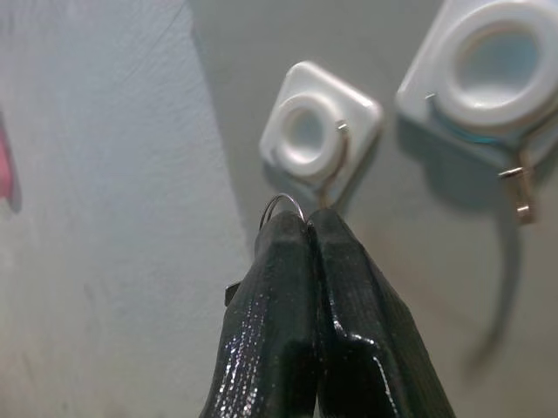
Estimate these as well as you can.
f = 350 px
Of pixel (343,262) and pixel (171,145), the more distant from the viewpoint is pixel (171,145).
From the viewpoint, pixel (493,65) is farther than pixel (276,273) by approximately 1in.
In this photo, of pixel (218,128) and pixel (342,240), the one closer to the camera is pixel (342,240).
